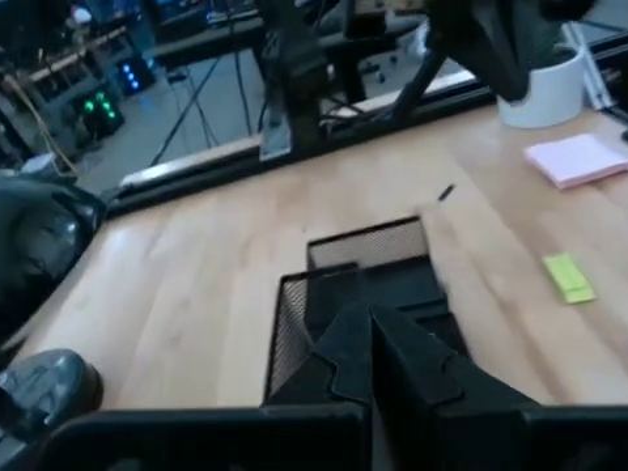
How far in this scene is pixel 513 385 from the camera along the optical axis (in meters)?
0.272

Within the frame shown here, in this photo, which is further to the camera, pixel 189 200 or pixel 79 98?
pixel 79 98

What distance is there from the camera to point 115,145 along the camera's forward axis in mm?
4037

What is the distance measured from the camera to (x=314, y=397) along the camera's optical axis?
0.060m

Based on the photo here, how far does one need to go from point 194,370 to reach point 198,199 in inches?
13.35

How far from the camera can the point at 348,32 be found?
290mm

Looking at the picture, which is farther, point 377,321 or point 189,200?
point 189,200

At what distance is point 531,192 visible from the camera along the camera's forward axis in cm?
42.3

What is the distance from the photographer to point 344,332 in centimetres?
8.4

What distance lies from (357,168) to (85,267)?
0.396 m

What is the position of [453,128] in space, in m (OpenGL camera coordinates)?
(0.195, 0.149, -0.587)

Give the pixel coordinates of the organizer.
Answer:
(360,283)

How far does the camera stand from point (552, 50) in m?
0.507

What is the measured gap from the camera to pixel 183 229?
587mm

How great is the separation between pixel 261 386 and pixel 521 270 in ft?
0.765

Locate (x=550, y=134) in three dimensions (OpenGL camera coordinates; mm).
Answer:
(285, 122, -502)

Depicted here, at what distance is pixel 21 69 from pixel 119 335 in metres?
4.836

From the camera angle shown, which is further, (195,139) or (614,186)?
(195,139)
